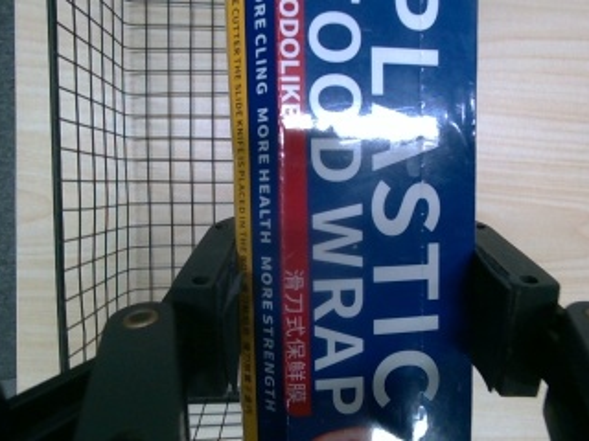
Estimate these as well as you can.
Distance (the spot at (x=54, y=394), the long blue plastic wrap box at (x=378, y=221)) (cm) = 6
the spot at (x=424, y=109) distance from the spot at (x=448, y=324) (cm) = 4
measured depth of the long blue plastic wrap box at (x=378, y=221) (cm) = 8
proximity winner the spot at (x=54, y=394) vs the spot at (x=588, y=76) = spot at (x=54, y=394)
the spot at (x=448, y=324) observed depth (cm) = 8
